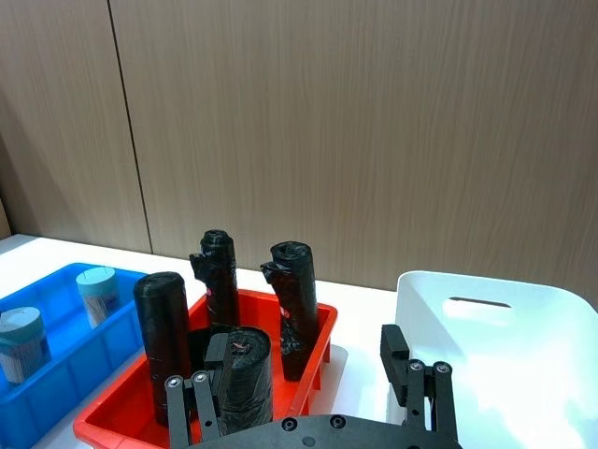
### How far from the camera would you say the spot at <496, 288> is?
42.5 cm

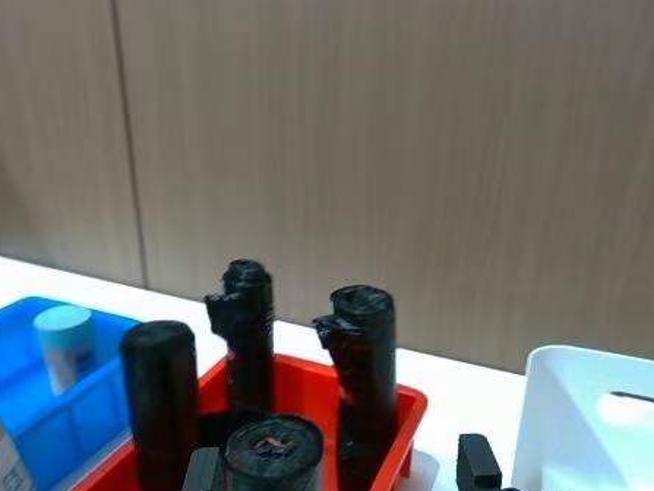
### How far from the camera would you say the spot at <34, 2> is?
68.8 cm

